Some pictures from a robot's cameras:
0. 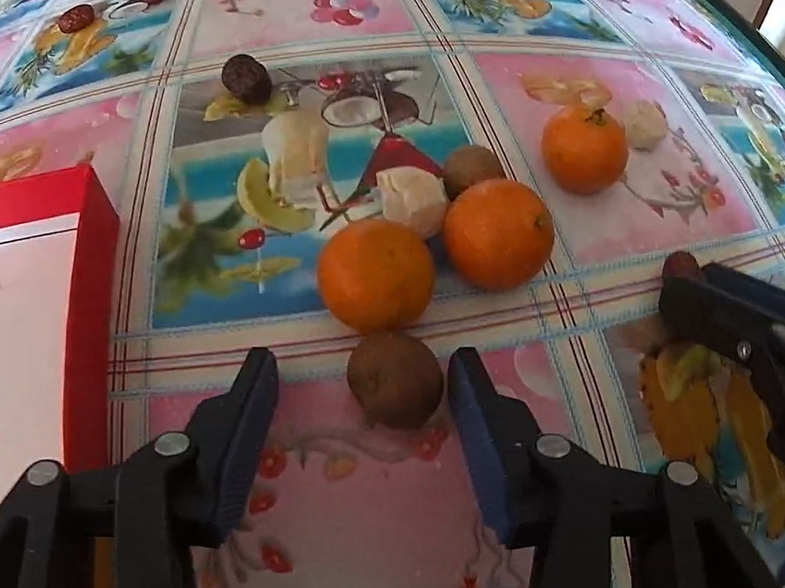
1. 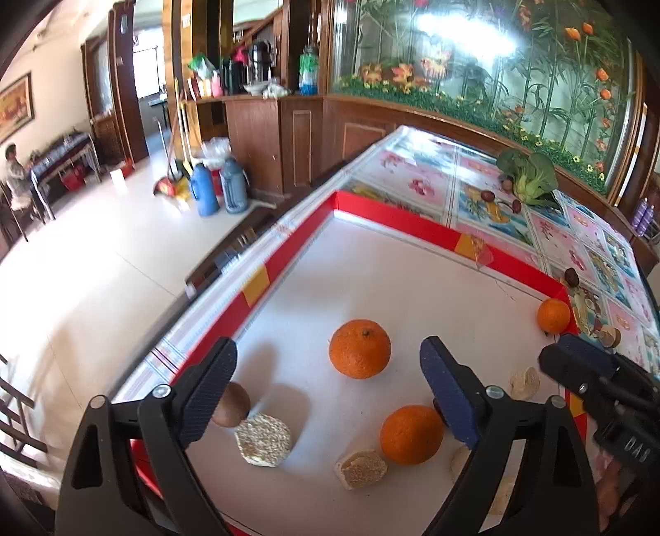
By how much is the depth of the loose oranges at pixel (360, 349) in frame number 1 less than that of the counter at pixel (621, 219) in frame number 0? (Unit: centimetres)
4 cm
